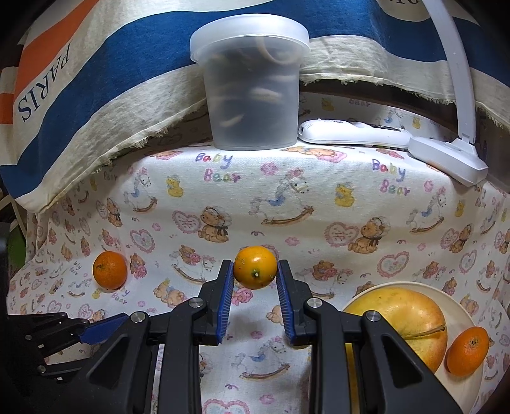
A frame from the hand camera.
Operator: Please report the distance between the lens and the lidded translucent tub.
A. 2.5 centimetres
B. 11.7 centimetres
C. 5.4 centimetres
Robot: B
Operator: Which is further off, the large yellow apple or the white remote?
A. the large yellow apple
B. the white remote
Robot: B
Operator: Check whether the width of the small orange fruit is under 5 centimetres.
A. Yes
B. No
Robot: A
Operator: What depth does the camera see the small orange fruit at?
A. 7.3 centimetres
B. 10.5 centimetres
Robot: B
